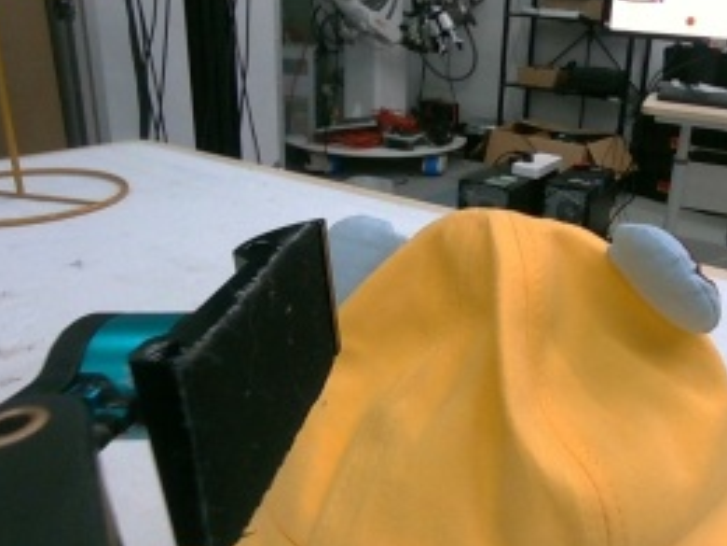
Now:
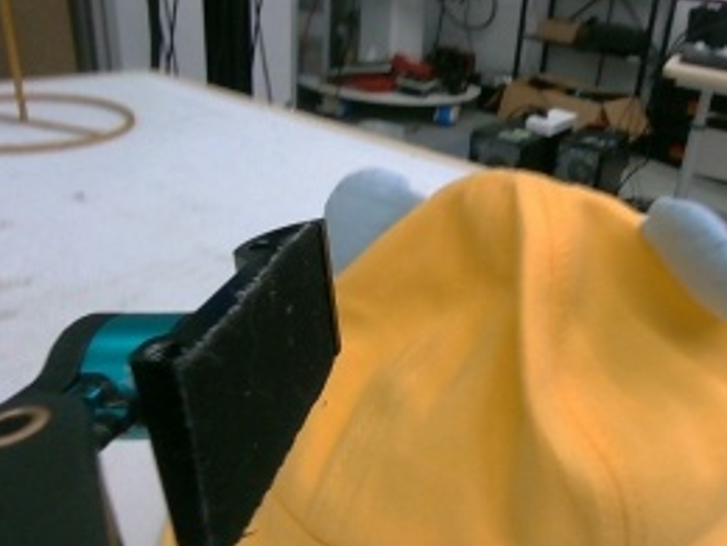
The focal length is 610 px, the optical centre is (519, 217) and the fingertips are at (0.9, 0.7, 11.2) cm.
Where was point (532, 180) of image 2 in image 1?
[505, 215]
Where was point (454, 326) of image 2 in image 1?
[439, 355]
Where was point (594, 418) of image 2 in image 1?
[572, 430]
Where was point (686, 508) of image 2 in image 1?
[666, 511]
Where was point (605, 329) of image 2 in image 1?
[580, 348]
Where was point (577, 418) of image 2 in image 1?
[556, 431]
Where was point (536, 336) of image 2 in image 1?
[514, 357]
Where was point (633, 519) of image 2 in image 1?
[614, 521]
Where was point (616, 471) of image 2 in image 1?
[595, 477]
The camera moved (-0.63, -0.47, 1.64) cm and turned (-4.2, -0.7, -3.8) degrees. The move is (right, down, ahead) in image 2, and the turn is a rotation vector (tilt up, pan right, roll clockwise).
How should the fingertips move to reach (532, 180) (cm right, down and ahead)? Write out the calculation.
Same point in image 1: (505, 215)
Lens distortion: small
Without the rotation = (505, 215) rotated by (4.2, 0.7, 3.8) degrees = (514, 170)
Disparity in x = 514 - 532 = -18 px
Pixels from centre = 514 - 519 = -5 px
Depth = (focal length * move right - pixels from centre * move ahead) / disparity = (610 * (-0.63) - (-5) * 1.64) / (-18) = (-384.3 - (-8.2)) / (-18) = -376.1 / (-18) = 20.9 cm
Right of the camera = (x - centre x) * depth / focal length = (532 - 519) * 20.9 / 610 = 0.4 cm
Down from the camera = (y - centre y) * depth / focal length = (180 - 217) * 20.9 / 610 = -1.3 cm
From the fingertips = (right, down, depth) - fingertips = (0.4, -1.3, 20.9) - (0.9, 0.7, 11.2) = (-0.5, -2.0, 9.7) cm
Between the fingers? no
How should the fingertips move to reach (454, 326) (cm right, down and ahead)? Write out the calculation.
Same point in image 1: (439, 355)
Lens distortion: small
Without the rotation = (439, 355) rotated by (4.2, 0.7, 3.8) degrees = (440, 303)
Disparity in y = 303 - 326 = -23 px
Pixels from centre = 303 - 217 = 86 px
Depth = (focal length * move down - pixels from centre * move ahead) / disparity = (610 * (-0.47) - 86 * 1.64) / (-23) = (-286.7 - 141.04) / (-23) = -427.74 / (-23) = 18.6 cm
Right of the camera = (x - centre x) * depth / focal length = (454 - 519) * 18.6 / 610 = -2.0 cm
Down from the camera = (y - centre y) * depth / focal length = (326 - 217) * 18.6 / 610 = 3.3 cm
From the fingertips = (right, down, depth) - fingertips = (-2.0, 3.3, 18.6) - (0.9, 0.7, 11.2) = (-2.9, 2.6, 7.4) cm
Between the fingers? no
